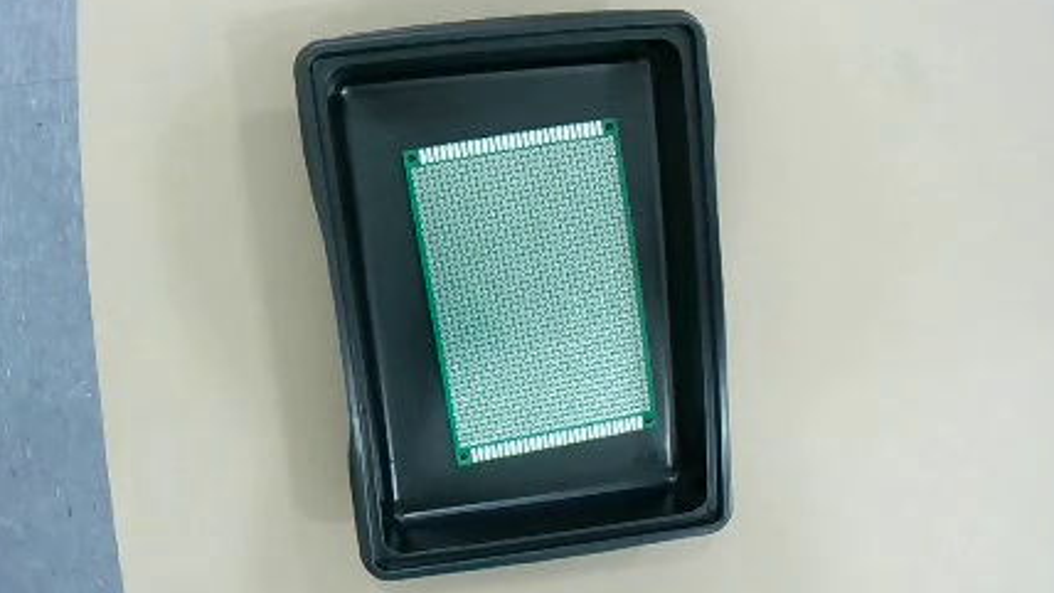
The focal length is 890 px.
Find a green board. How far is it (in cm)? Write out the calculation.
Pixel: (518, 212)
Opposite edges: (509, 135), (562, 443)
Apparent span = √((562 - 509)² + (443 - 135)²) = 313 px
Actual span ≈ 11.8 cm
Distance from the camera = focal length × actual span / apparent span = 890 × 11.8 / 313 = 33.6 cm
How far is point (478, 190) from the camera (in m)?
0.316
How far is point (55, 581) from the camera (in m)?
1.273
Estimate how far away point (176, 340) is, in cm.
32.6
